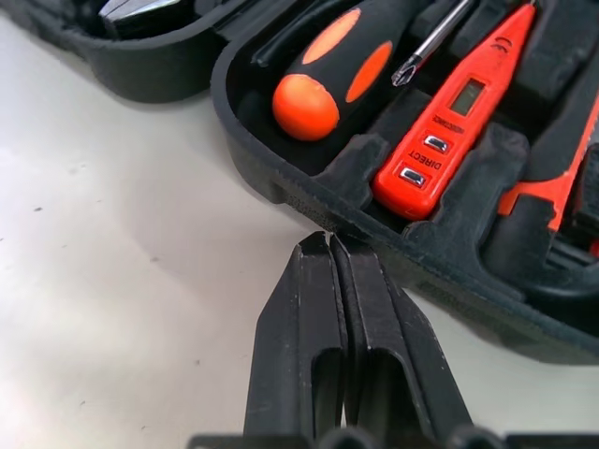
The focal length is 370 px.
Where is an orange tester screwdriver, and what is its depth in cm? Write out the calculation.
Pixel: (454, 132)
Opposite edges: (436, 93), (485, 123)
Size in the image = sqrt((485 - 436)**2 + (123 - 93)**2) = 57 px
Actual size ~ 1.7 cm
Distance from the camera = focal length * actual size / size in the image = 370 * 1.7 / 57 = 11.0 cm
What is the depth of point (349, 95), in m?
0.111
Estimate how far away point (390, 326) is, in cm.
6.2
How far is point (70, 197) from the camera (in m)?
0.111
